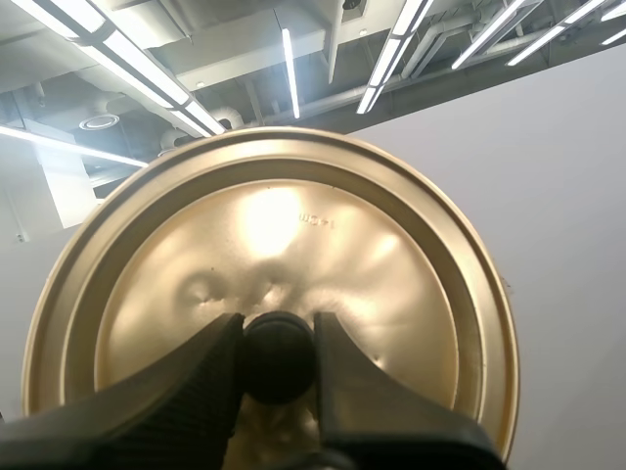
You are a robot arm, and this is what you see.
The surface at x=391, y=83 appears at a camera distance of 524 cm.
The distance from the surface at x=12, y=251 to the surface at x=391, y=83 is 535 cm.
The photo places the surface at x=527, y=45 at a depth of 483 cm.
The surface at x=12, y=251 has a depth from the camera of 52 cm.
